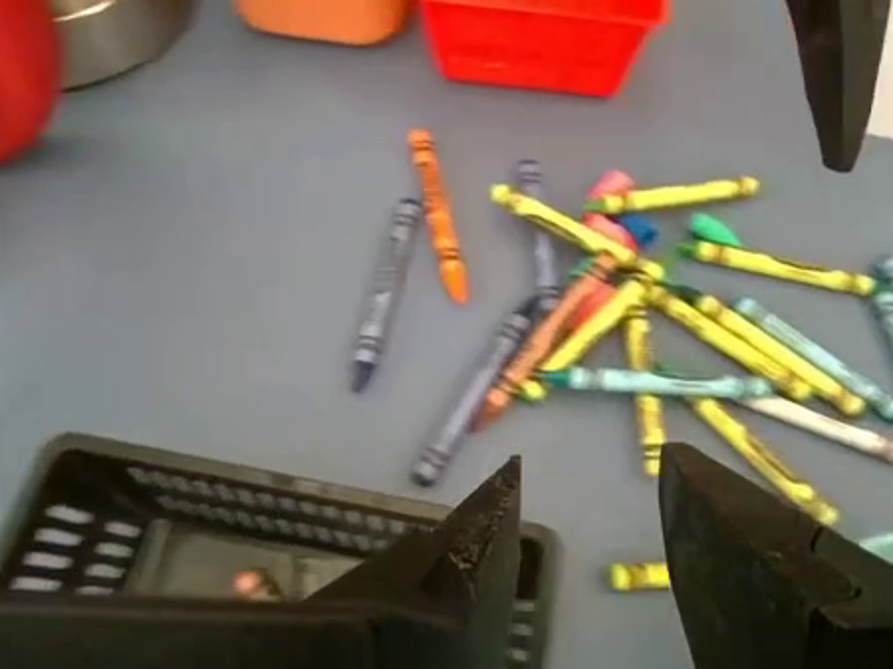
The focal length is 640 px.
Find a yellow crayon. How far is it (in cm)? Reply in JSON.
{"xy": [759, 459], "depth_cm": 24.9}
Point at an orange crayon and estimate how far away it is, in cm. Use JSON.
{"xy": [445, 245], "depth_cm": 27.8}
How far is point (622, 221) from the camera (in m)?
0.287
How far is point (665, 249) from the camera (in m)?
0.291
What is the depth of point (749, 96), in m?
0.332
